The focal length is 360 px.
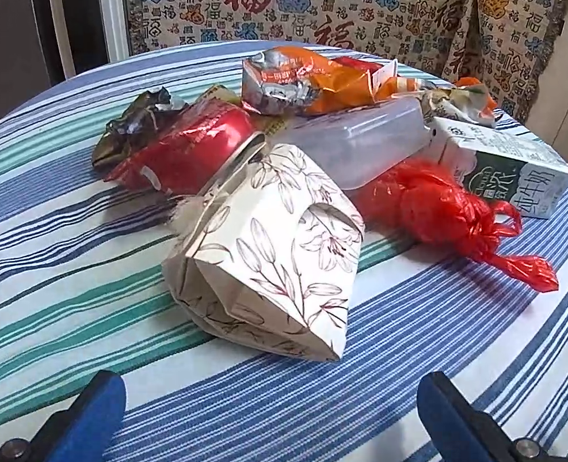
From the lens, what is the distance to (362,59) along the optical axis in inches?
17.18

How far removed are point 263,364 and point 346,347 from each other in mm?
36

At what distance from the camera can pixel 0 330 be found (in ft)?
0.420

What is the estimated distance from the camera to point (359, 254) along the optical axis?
182 millimetres

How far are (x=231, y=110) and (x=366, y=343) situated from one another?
13.0 cm

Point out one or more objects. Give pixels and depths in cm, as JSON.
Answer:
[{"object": "floral box", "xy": [271, 267], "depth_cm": 12.2}]

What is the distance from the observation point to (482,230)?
169 mm

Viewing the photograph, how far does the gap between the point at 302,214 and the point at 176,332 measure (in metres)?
0.073

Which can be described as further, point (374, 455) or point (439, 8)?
point (439, 8)

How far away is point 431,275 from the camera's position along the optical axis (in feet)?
0.580

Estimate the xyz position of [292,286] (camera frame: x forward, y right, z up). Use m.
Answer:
(0.123, 0.003, -0.019)

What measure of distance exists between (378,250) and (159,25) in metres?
0.881

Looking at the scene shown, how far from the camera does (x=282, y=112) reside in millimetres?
218

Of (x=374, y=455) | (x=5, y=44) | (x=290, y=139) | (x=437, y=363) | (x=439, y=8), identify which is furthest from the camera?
(x=439, y=8)

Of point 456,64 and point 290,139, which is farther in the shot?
point 456,64

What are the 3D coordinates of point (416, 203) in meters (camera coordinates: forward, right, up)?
(0.175, 0.069, 0.015)

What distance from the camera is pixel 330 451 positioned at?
0.111 m

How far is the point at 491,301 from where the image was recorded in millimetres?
168
